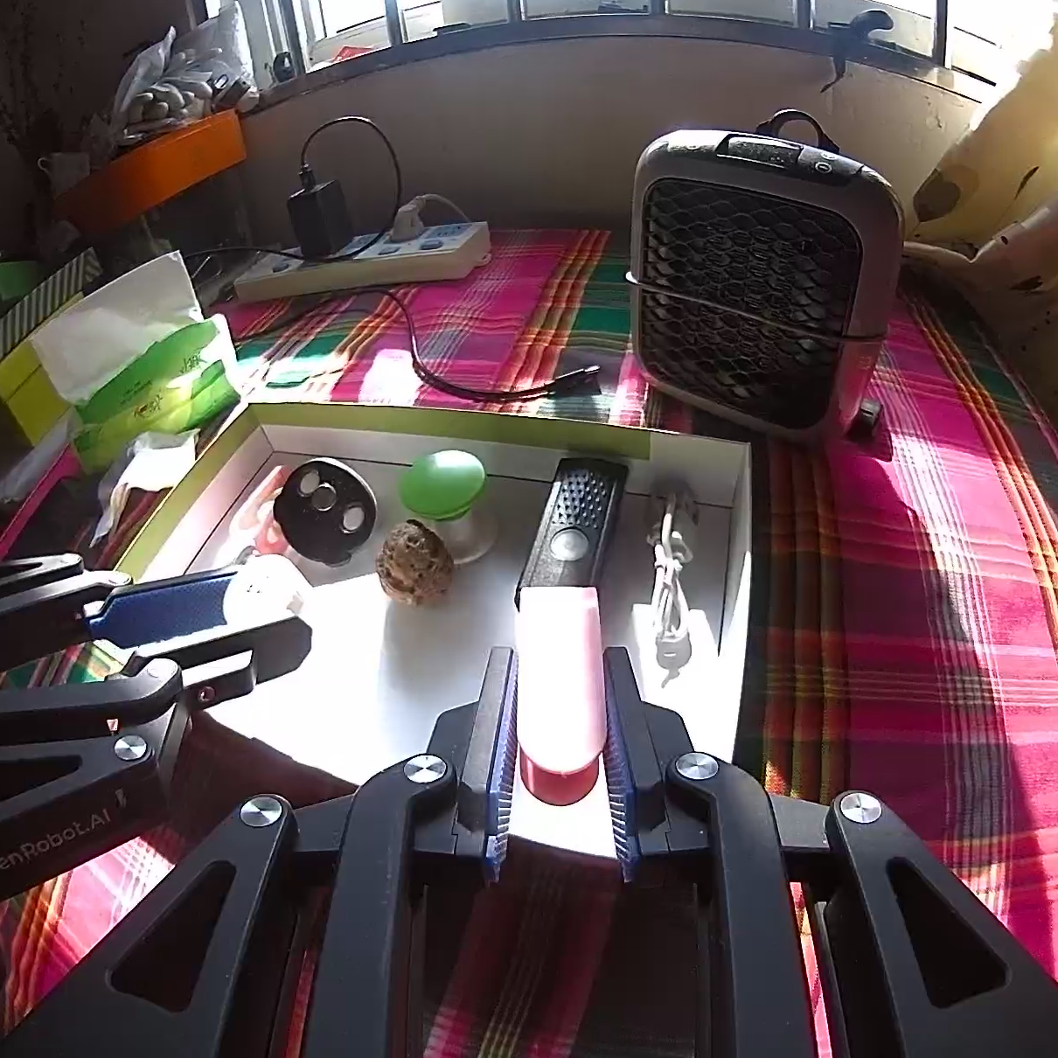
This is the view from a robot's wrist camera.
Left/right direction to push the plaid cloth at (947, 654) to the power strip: left.
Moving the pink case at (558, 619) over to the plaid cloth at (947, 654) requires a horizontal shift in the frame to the right.
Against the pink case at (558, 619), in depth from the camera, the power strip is farther.
